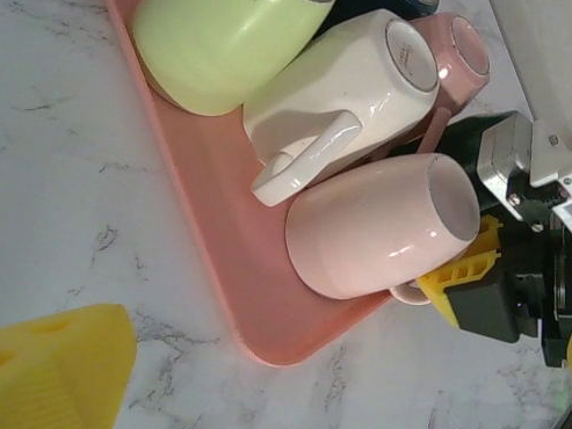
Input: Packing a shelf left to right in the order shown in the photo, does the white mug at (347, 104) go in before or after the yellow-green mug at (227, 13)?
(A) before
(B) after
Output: B
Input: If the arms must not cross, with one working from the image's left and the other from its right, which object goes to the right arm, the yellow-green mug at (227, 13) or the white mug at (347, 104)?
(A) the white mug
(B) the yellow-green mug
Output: A
